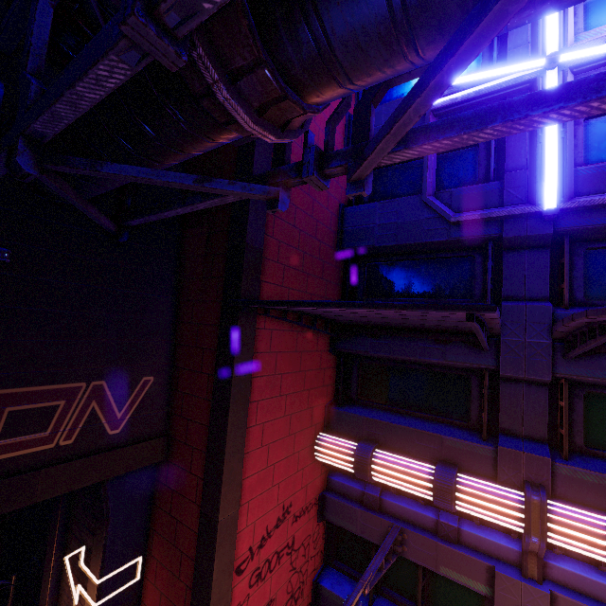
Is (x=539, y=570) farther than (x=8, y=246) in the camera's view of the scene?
Yes

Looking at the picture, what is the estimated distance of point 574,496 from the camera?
5.76 meters

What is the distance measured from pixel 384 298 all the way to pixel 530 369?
385cm

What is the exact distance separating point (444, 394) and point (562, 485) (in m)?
2.66

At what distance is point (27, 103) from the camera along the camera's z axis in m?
3.13

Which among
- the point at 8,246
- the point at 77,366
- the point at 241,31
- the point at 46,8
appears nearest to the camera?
the point at 241,31

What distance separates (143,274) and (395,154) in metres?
5.59

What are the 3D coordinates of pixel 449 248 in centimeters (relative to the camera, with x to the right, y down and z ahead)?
(379, -141, 785)

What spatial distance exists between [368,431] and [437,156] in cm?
787

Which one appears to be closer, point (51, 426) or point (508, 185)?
point (51, 426)

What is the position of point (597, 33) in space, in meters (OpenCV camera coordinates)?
(6.20, -5.66, 6.37)

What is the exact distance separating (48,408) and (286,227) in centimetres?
554

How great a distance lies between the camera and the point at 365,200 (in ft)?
31.2

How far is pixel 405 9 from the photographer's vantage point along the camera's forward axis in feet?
5.75

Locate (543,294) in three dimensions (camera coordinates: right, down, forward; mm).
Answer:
(5322, -199, 6691)

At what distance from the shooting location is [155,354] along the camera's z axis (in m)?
6.54

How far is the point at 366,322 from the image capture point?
7.72 metres

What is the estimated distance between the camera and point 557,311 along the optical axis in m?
6.21

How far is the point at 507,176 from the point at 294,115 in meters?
6.42

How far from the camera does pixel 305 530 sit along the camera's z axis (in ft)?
26.1

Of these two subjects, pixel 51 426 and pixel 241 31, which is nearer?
pixel 241 31

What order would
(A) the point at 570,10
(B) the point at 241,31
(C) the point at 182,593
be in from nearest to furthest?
(B) the point at 241,31, (C) the point at 182,593, (A) the point at 570,10

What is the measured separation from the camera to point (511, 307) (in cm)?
653
